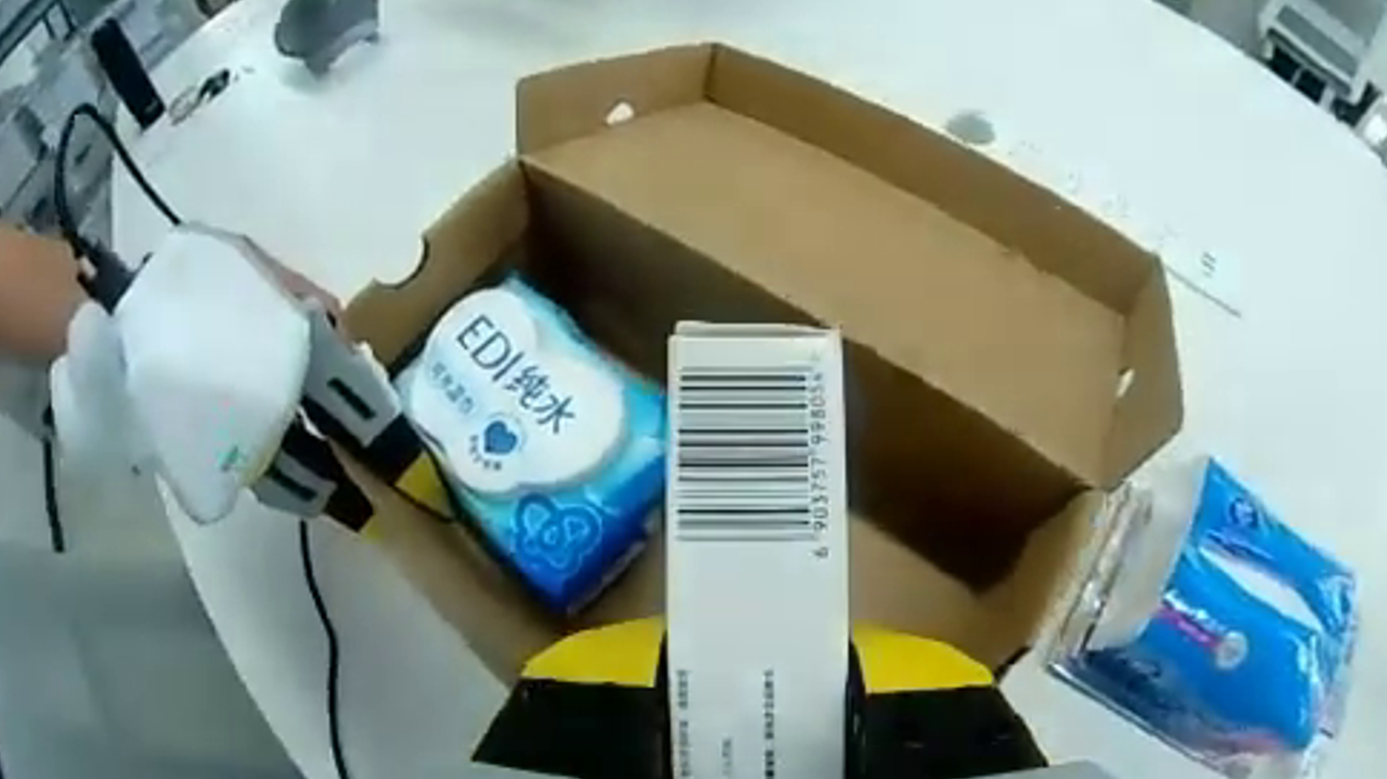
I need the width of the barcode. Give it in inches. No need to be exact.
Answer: 1 inch
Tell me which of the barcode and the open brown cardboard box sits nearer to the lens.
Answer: The barcode
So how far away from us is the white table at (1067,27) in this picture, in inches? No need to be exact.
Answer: 21 inches
